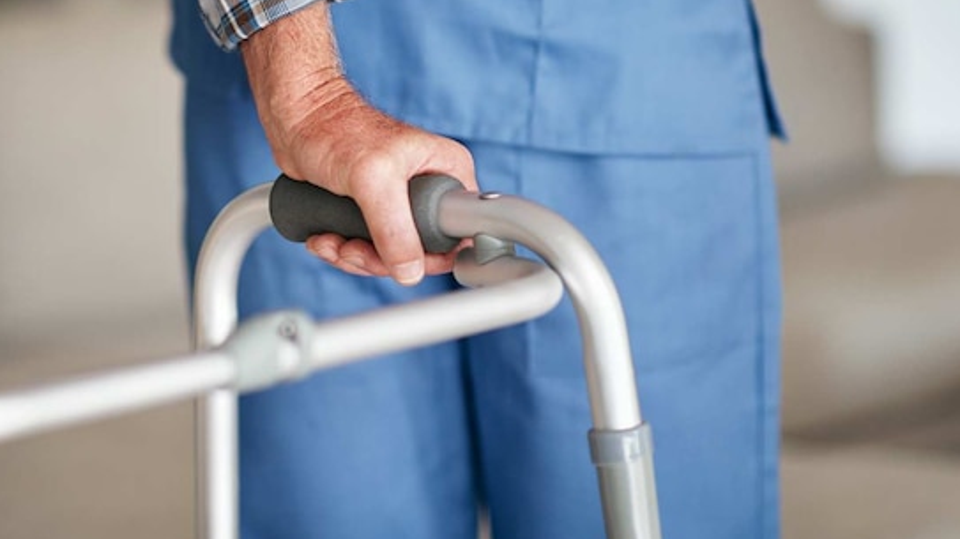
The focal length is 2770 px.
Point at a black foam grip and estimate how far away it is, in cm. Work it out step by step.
Location: (349, 220)
Endpoints: (271, 211), (464, 188)
Size in pixels = sqrt((464 - 271)^2 + (211 - 188)^2) = 194 px
Physical size: about 11.9 cm
Depth = focal length * physical size / size in pixels = 2770 * 11.9 / 194 = 169.9 cm
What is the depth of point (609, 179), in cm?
202.4
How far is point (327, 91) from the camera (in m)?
1.818
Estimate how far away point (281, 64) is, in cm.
183.8
